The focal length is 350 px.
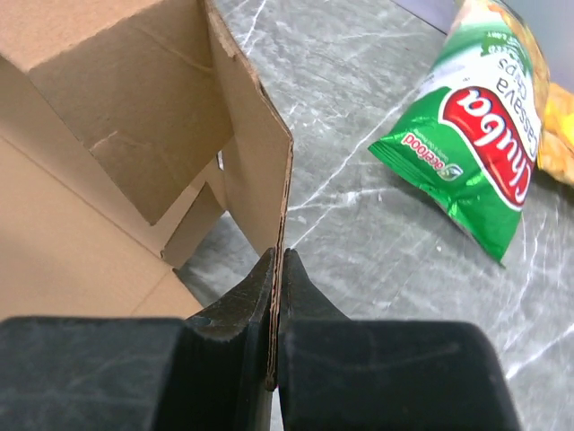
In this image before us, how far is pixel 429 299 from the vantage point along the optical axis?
0.329 metres

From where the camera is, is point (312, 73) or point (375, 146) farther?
point (312, 73)

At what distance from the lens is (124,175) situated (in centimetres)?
13.7

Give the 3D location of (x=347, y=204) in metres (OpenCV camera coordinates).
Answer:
(0.051, -0.009, 0.339)

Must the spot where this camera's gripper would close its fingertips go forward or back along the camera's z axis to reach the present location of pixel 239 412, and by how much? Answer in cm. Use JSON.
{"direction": "back", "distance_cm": 8.6}

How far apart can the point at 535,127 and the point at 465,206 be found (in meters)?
0.102

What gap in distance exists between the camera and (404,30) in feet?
1.400

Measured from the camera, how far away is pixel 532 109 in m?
0.313

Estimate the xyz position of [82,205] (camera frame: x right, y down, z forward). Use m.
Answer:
(-0.170, -0.007, 0.280)

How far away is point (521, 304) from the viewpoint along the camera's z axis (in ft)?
1.151

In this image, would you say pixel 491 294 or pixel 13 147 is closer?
pixel 13 147

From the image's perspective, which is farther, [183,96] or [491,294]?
[491,294]

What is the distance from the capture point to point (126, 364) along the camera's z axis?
0.031 meters

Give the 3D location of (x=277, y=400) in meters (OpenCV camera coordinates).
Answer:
(-0.003, 0.034, 0.064)

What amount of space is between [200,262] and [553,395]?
35.1cm

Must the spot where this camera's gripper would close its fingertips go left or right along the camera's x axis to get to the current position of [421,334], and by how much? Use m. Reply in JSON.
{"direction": "right", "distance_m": 0.017}

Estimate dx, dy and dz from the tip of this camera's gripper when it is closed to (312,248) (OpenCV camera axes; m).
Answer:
(0.022, 0.013, 0.168)

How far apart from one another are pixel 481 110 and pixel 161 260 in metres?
0.279

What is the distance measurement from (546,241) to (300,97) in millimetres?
310

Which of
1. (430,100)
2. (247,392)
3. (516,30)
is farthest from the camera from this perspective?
(516,30)

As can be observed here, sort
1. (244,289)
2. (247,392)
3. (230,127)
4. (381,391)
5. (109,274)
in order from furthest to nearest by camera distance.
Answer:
1. (109,274)
2. (230,127)
3. (244,289)
4. (247,392)
5. (381,391)

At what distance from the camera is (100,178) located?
285mm

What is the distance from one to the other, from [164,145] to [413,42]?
38.9cm

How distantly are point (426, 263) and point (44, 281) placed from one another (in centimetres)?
32.4

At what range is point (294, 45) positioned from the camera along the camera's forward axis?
0.382 meters

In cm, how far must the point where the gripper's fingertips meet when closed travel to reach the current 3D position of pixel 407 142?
16.9

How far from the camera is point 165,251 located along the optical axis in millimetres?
265
